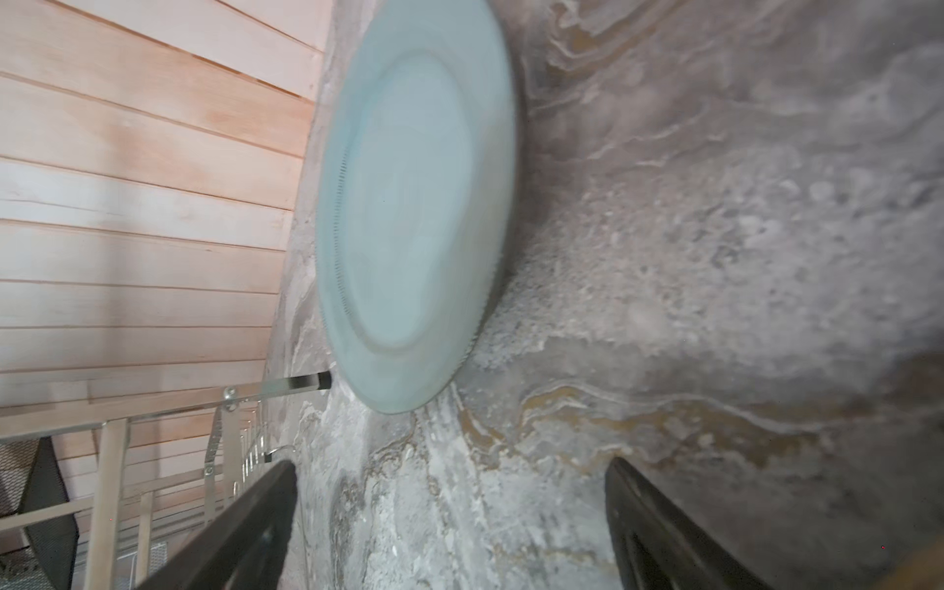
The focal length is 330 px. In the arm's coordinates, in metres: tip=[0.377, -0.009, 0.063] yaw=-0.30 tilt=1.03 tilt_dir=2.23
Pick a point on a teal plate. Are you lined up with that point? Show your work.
Teal plate: pixel (421, 152)
Where the gripper would land if it went straight down: (553, 435)
Error right in the image ≈ -0.082 m
Error up in the image ≈ 0.130 m
Image right, in the arm's axes = (cos(yaw), sin(yaw)) = (cos(-0.30), sin(-0.30)) = (0.955, -0.296)
Image up, in the arm's axes = (-sin(yaw), cos(yaw)) = (0.296, 0.955)
Move = error right * image right + error up * image up = -0.082 * (0.955, -0.296) + 0.130 * (0.296, 0.955) = (-0.040, 0.148) m
Goal = tip + move = (0.377, -0.009) + (-0.040, 0.148) = (0.337, 0.139) m
Distance to move = sqrt((-0.040)^2 + 0.148^2) = 0.153 m
Lined up (within 0.02 m)? 0.153 >= 0.02, so no
